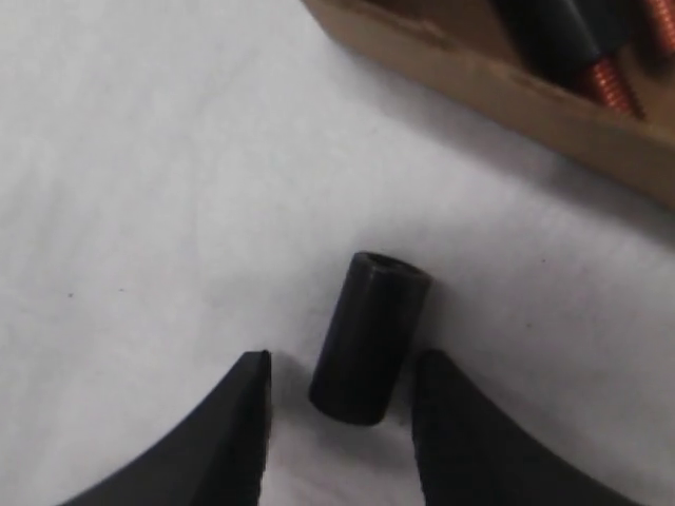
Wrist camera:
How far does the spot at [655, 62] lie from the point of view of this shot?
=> 10.6 centimeters.
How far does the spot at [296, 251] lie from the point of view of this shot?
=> 12.4 centimeters.
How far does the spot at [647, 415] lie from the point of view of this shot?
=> 11.6 centimeters.
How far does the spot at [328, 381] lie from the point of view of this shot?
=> 11.0 centimeters.
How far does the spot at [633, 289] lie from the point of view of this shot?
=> 11.3 centimeters.
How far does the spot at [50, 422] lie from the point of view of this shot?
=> 13.9 centimeters.
